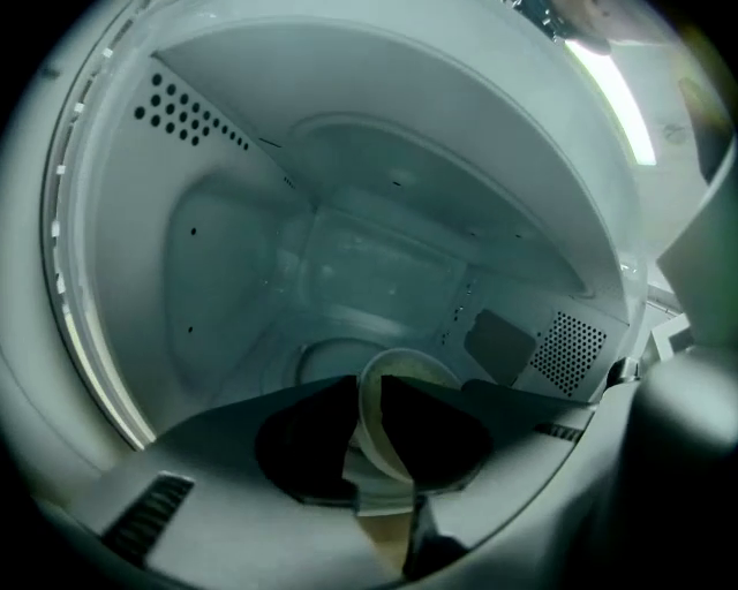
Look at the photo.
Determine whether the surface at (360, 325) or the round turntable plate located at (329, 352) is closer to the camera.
The round turntable plate located at (329, 352)
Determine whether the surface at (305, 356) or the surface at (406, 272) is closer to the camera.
The surface at (305, 356)
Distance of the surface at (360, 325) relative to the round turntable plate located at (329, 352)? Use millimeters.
Approximately 99 millimetres
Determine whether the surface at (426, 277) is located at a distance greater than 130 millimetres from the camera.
Yes
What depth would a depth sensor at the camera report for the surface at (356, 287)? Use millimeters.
Approximately 307 millimetres
